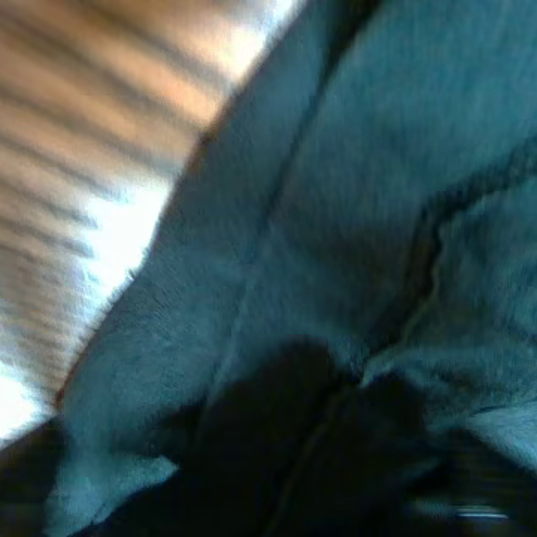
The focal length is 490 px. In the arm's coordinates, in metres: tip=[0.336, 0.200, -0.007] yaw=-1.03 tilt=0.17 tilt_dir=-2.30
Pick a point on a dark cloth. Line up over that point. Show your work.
Dark cloth: pixel (442, 252)
Where the gripper would land: (251, 439)
Error right in the image ~ 0.028 m
Error up in the image ~ 0.044 m
Image right, in the arm's axes = (cos(yaw), sin(yaw)) = (cos(-1.03), sin(-1.03)) = (0.515, -0.857)
Image up, in the arm's axes = (-sin(yaw), cos(yaw)) = (0.857, 0.515)
Move = error right * image right + error up * image up = 0.028 * (0.515, -0.857) + 0.044 * (0.857, 0.515) = (0.052, -0.001) m
Goal = tip + move = (0.336, 0.200) + (0.052, -0.001) = (0.388, 0.199) m
Length of the move = sqrt(0.052**2 + (-0.001)**2) = 0.052 m
Already lined up (within 0.02 m)? 0.052 >= 0.02, so no
